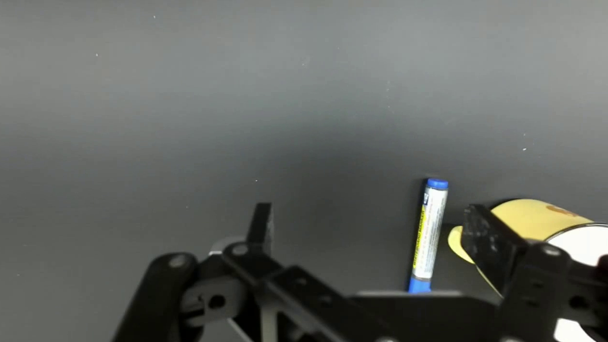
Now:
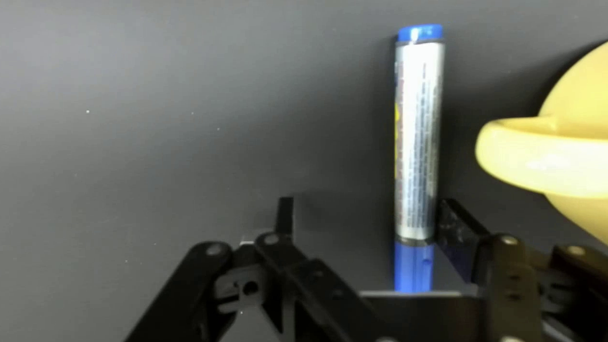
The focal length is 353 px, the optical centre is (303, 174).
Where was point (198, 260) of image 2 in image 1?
on the gripper
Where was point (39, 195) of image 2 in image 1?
[212, 217]
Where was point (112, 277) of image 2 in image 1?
hidden
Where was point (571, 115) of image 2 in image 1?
hidden
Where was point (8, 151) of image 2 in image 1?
[204, 191]
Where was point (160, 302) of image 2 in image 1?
on the gripper
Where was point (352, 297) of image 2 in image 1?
on the gripper
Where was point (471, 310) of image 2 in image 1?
on the gripper
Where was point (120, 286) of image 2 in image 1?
hidden
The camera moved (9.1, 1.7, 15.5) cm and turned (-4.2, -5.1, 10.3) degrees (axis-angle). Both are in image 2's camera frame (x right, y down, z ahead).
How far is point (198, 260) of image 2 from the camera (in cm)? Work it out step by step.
Match in image 1: it moves with the camera, so can't triangulate
Estimated depth ≈ 10.8 cm
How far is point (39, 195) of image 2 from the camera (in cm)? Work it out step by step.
Match in image 1: (212, 217)
Lens distortion: small
Without the rotation = (212, 217) rotated by (4.2, 5.1, -10.3) degrees = (252, 203)
Shift in x = 252 - 39 = 213 px
Pixels from centre = 252 - 303 = -51 px
Depth = (focal length × move right - pixels from centre × move ahead) / shift = (353 × 9.1 - (-51) × 15.5) / 213 = (3212.3 - (-790.5)) / 213 = 4002.8 / 213 = 18.8 cm
